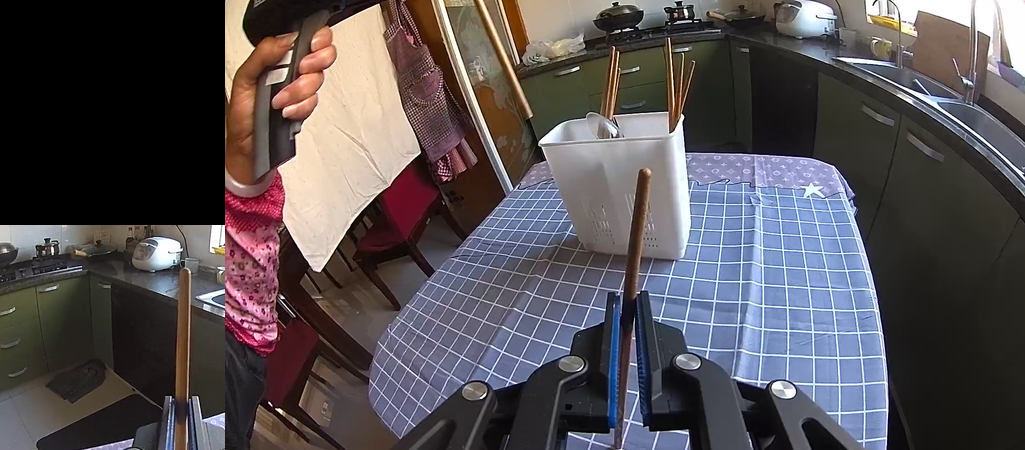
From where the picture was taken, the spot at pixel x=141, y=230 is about 1.93 metres away.
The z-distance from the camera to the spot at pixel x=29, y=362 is 1.79 metres.
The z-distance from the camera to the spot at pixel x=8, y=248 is 1.60 metres.
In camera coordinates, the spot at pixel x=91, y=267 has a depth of 1.80 metres.
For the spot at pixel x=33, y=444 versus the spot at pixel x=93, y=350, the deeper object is the spot at pixel x=93, y=350.
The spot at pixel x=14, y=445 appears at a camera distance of 1.41 metres.
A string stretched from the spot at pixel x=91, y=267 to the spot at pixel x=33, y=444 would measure 1.23 metres.
